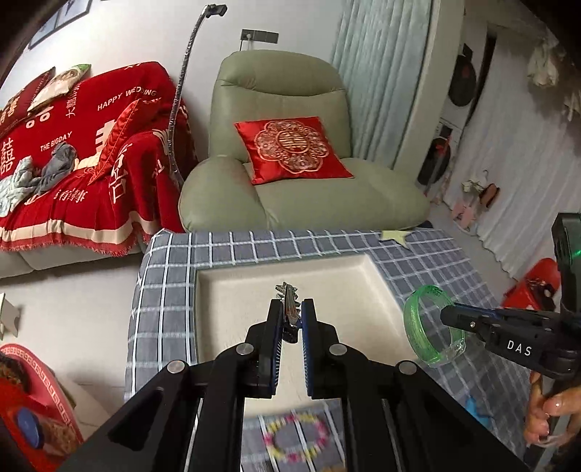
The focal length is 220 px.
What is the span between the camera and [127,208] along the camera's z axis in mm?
624

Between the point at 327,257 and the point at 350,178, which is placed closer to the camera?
the point at 327,257

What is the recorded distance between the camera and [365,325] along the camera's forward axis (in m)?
0.315

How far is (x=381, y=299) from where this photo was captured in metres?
0.352

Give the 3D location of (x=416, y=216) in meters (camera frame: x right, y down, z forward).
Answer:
(0.499, -0.128, 0.804)

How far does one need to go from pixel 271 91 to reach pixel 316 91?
0.258 m

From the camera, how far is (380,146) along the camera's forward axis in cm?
107.4

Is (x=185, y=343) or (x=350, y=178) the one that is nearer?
(x=185, y=343)

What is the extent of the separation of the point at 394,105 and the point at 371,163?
1.179 feet

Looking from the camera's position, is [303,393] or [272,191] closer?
[303,393]

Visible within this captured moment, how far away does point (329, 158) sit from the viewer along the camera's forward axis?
35.38 inches

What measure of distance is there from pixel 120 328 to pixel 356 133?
1.625 metres

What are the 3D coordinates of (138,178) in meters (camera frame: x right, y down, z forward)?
(-0.515, -0.233, 0.593)

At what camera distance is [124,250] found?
2.182 ft

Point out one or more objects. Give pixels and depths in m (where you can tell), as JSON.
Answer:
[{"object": "bangle", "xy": [417, 325]}, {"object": "shallow white tray", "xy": [345, 302], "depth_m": 0.341}, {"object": "red blanket", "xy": [85, 132]}, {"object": "red container", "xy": [33, 410]}, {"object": "small silver hair clip", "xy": [288, 296]}, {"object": "green armchair", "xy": [315, 203], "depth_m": 0.722}]

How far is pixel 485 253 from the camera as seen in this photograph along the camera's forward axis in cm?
165.2

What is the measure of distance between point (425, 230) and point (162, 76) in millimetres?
1518

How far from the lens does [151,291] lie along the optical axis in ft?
0.961
